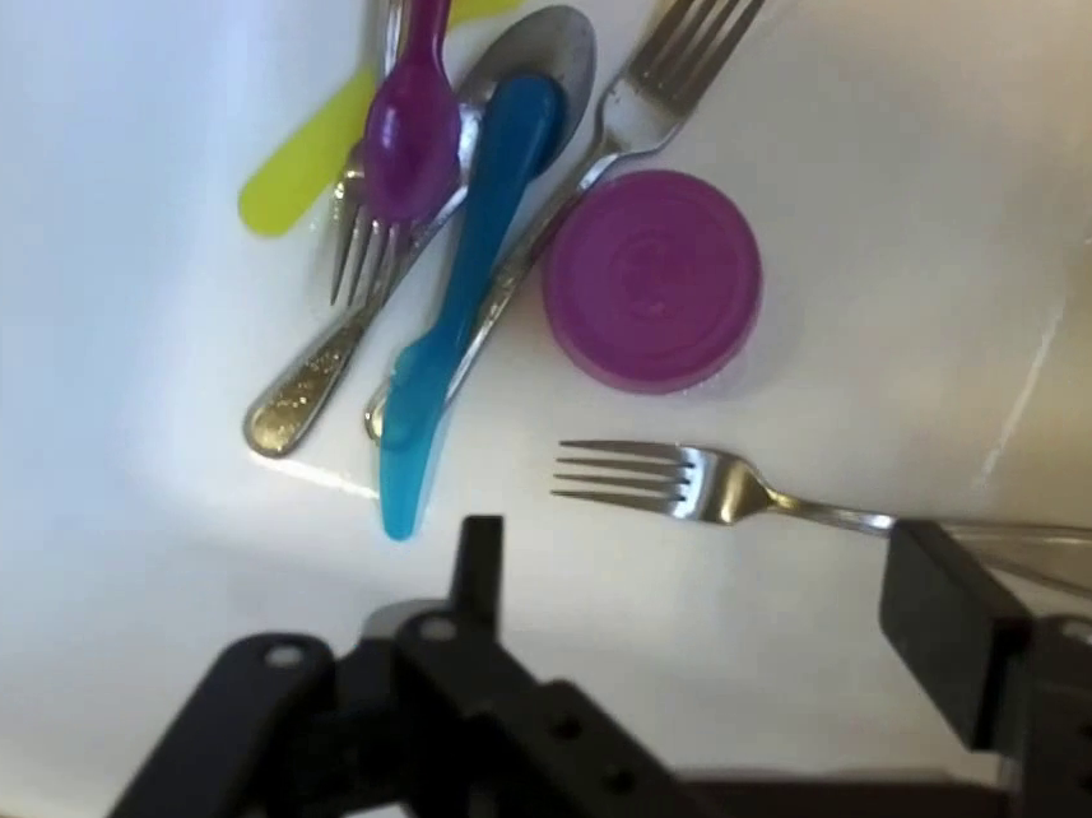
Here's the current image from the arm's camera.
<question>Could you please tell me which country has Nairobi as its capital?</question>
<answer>Kenya</answer>
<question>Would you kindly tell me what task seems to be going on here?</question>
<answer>The gripper seems to be getting ready to pick up an item of tableware.</answer>
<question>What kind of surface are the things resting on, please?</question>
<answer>A smooth, whitish surface</answer>
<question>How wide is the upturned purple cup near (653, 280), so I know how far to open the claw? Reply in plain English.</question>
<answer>The upturned purple cup near (653, 280): about 2.4 inches.</answer>
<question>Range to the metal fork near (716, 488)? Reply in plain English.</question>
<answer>13.2 inches, roughly.</answer>
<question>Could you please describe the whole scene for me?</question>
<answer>Several metal and colourful plastic utensils lie on a pale, smooth surface, some of them piled on top of one another. A round purple object sits beside the pile, and a separate metal fork lies below it. Dark gripper parts reach in from the bottom and right of the view.</answer>
